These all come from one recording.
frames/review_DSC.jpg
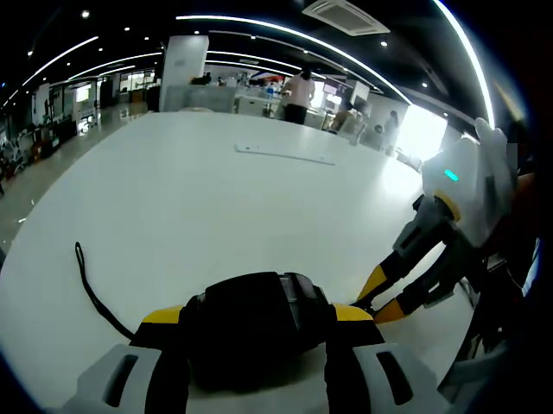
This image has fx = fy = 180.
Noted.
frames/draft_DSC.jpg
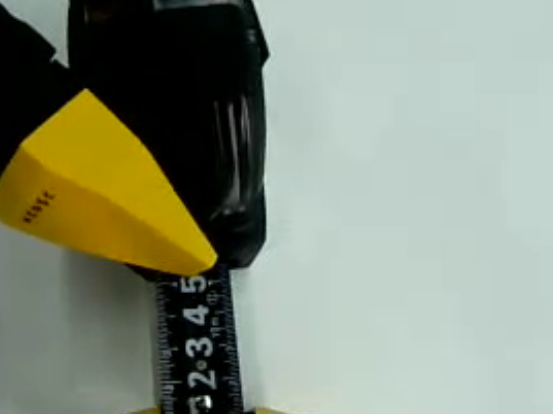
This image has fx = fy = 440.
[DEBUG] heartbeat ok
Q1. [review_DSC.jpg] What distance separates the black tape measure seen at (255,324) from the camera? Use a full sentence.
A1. The picture puts the black tape measure seen at (255,324) at a depth of 6.8 cm.

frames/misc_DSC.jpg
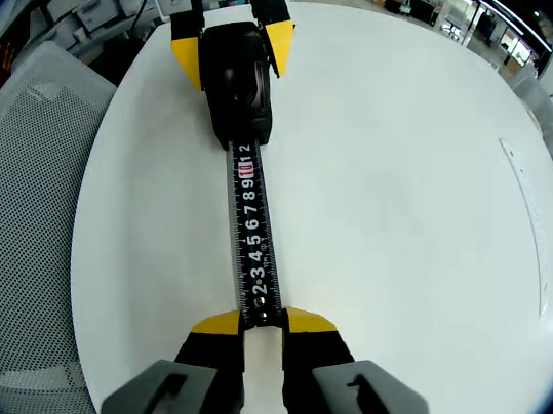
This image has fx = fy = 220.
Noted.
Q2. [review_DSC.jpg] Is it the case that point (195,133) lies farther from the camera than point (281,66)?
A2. no

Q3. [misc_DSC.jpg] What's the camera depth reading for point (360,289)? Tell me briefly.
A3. The depth of point (360,289) is 13.0 cm.

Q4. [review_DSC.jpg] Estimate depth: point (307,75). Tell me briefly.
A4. The z-distance from the camera to point (307,75) is 218.5 cm.

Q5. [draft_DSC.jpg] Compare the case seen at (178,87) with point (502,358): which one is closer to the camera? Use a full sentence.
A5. Comparing the case seen at (178,87) and point (502,358), the smaller distance from the camera belongs to the case seen at (178,87).

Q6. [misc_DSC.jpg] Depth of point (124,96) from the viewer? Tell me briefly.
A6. In camera coordinates, point (124,96) has a depth of 20.6 cm.

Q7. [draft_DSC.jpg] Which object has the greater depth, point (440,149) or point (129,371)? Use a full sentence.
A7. Between point (440,149) and point (129,371), the greater distance from the camera belongs to point (440,149).

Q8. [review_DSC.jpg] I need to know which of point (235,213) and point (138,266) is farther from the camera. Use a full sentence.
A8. Measured from the camera, the farther of point (235,213) and point (138,266) is point (235,213).

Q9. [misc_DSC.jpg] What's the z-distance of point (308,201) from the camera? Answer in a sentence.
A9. The distance from the camera to point (308,201) comes out to 15.2 cm.

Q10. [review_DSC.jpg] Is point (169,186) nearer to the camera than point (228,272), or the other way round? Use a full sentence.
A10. When point (228,272) and point (169,186) are compared by distance to the camera, the closer is point (228,272).

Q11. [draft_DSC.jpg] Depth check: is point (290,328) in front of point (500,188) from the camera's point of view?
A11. yes

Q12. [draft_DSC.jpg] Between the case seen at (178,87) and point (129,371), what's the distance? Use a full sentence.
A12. The distance from the case seen at (178,87) to point (129,371) is 9.2 cm.

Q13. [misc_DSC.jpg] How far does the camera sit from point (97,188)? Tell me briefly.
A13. Point (97,188) lies at roughly 15.6 cm from the camera.

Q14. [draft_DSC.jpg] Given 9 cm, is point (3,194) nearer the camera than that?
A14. yes

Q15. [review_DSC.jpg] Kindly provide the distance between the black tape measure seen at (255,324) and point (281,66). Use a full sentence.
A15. The vector from the black tape measure seen at (255,324) to point (281,66) has a length of 658.8 cm.

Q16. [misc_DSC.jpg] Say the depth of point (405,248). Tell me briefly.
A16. From the lens, point (405,248) is about 14.0 cm away.

